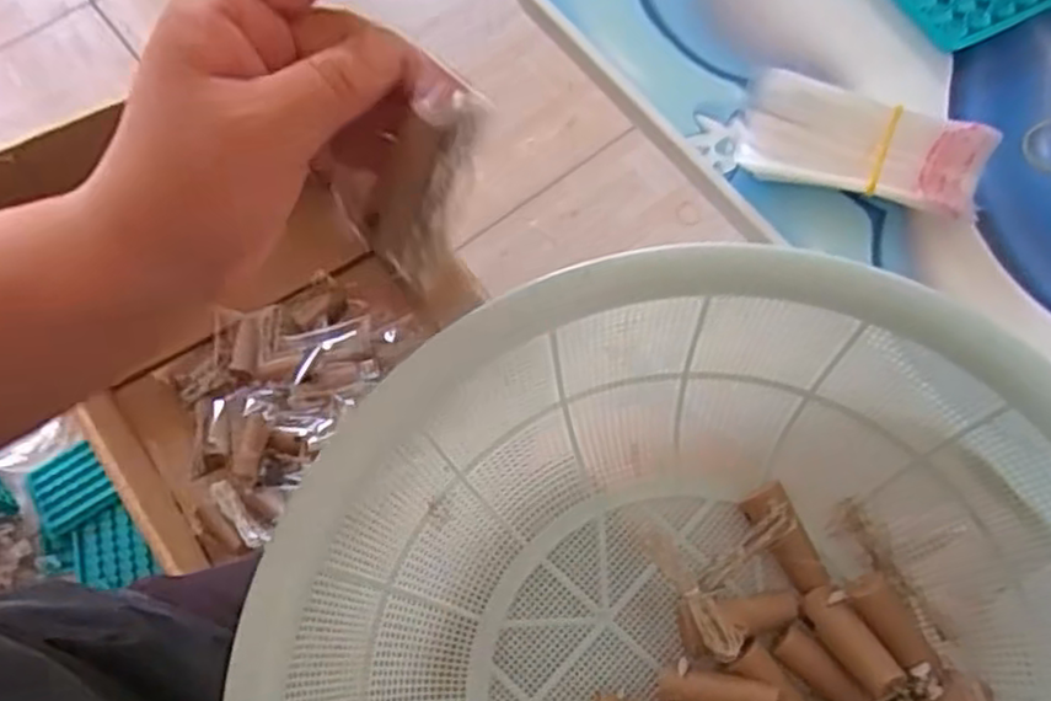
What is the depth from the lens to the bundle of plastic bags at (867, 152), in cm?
37.3
